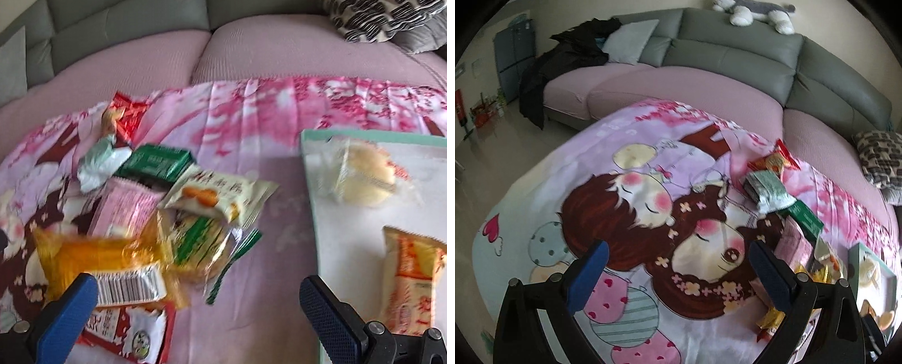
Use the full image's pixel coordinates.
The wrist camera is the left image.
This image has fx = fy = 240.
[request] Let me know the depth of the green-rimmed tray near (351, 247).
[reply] 17 cm.
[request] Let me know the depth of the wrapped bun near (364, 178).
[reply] 16 cm.
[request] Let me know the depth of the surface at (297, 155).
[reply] 24 cm.
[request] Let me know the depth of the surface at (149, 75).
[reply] 49 cm.
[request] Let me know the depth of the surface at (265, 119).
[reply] 28 cm.
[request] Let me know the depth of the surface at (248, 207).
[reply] 19 cm.
